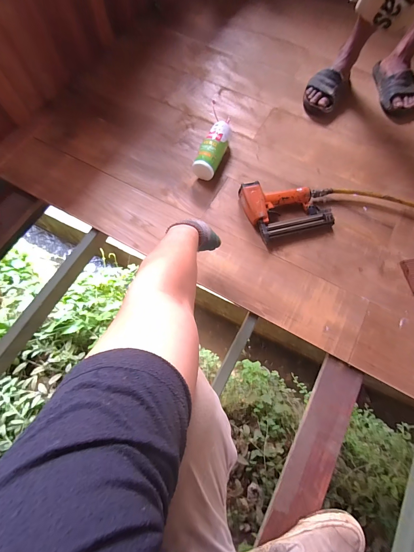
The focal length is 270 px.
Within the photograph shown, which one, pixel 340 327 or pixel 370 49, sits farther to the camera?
pixel 370 49

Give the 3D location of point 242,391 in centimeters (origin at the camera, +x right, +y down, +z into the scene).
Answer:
(24.6, 78.9, 182.2)

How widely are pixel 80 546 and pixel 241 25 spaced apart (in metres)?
1.463

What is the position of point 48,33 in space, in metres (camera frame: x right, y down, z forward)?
(-0.466, -0.712, 0.781)

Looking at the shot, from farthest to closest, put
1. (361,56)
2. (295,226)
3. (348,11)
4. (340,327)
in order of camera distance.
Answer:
(361,56) → (348,11) → (295,226) → (340,327)

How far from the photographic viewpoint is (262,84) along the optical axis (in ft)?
3.076

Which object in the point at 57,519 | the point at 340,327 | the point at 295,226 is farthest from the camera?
the point at 295,226

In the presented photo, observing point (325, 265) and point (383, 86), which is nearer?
point (325, 265)

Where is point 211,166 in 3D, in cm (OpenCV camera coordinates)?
(1.3, -31.2, 76.1)

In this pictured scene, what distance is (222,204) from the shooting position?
2.554ft

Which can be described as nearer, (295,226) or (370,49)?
(295,226)

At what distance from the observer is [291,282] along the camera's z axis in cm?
69.9

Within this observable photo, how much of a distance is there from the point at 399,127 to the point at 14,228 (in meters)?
1.234

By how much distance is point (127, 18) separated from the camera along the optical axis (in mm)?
1024

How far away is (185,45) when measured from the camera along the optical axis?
1014 millimetres

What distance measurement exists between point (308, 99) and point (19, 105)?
91.0cm

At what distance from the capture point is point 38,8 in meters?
0.736

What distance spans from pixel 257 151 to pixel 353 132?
32.4 cm

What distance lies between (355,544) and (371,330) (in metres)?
0.418

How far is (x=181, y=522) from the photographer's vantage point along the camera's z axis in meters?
0.241

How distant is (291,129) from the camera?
87.4cm

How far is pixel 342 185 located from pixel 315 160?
12.4cm

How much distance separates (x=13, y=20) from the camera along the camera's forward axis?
0.712 meters
